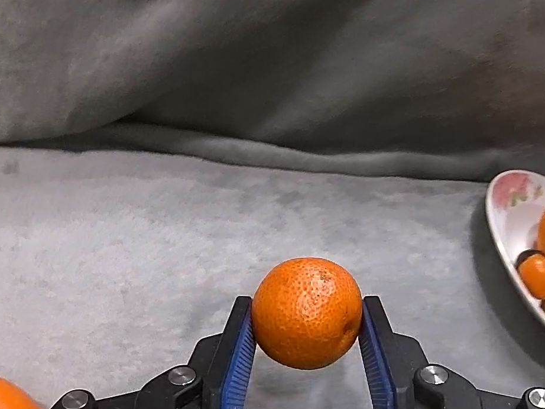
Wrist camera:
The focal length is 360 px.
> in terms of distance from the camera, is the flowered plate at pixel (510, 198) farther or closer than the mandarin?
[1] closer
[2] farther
2
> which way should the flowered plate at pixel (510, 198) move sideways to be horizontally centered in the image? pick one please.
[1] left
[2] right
1
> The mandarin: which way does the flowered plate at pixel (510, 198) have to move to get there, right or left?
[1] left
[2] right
1
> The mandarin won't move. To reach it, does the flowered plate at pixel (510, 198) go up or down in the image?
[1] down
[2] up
1
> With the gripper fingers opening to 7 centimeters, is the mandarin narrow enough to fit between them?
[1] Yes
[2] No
1
